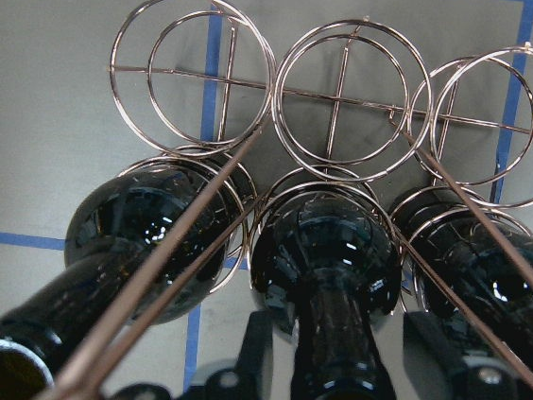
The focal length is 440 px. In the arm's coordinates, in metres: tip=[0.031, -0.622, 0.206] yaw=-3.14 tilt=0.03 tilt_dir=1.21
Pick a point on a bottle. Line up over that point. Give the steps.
Bottle: at (326, 267)
Where the gripper would land: (322, 214)
Gap right in the picture ≈ -0.003 m
Gap up in the picture ≈ 0.015 m, after correcting for the viewing angle (in raw pixels, the point is below the landing spot)
Picture right, in the arm's axes = (cos(yaw), sin(yaw)) = (cos(-3.14), sin(-3.14)) = (-1.000, -0.002)
Picture up, in the arm's axes = (-sin(yaw), cos(yaw)) = (0.002, -1.000)
Move = gap right * picture right + gap up * picture up = -0.003 * (-1.000, -0.002) + 0.015 * (0.002, -1.000) = (0.003, -0.015) m
Target = tip + move = (0.031, -0.622) + (0.003, -0.015) = (0.034, -0.637) m
Length of the move = sqrt(0.003^2 + (-0.015)^2) = 0.015 m
Lined up to begin with (within 0.02 m)? 0.015 < 0.02, so yes
